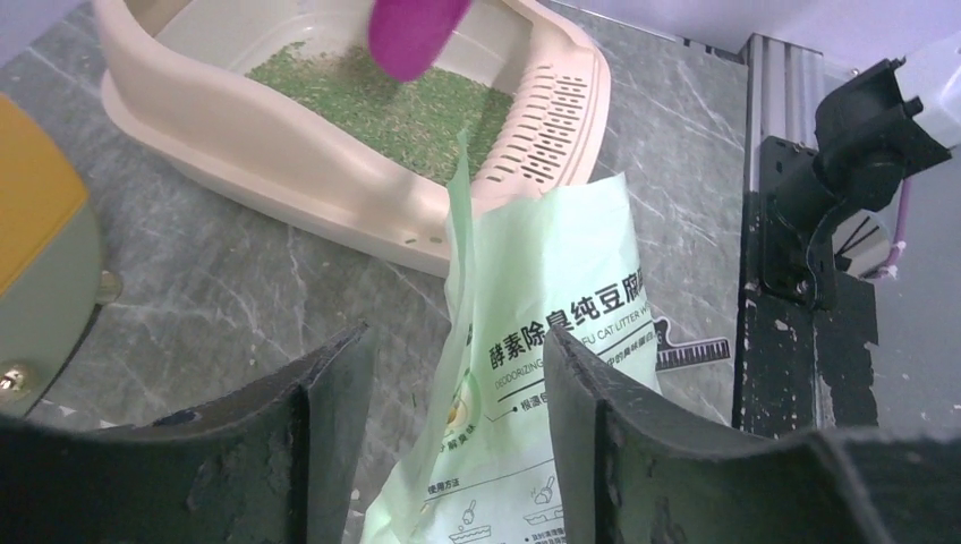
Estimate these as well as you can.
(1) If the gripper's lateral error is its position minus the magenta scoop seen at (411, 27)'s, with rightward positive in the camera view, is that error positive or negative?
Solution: Positive.
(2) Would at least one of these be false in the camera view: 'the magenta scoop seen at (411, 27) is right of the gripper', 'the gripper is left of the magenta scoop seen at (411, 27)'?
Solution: Yes.
